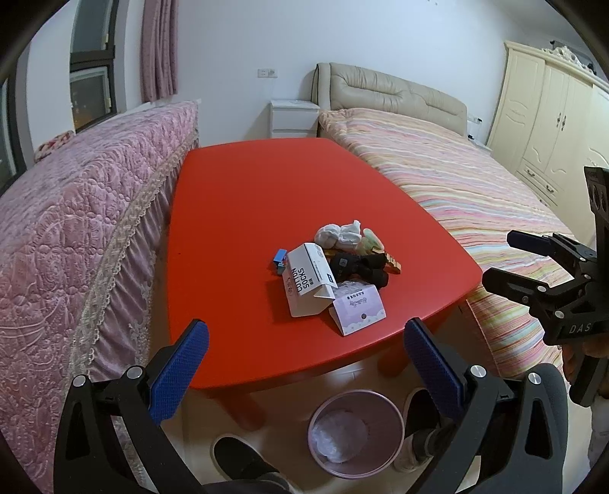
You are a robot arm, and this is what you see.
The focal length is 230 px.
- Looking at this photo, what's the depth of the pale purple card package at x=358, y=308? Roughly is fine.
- approx. 11 inches
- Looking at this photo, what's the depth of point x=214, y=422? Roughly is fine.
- approx. 20 inches
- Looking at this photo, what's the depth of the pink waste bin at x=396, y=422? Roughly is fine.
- approx. 16 inches
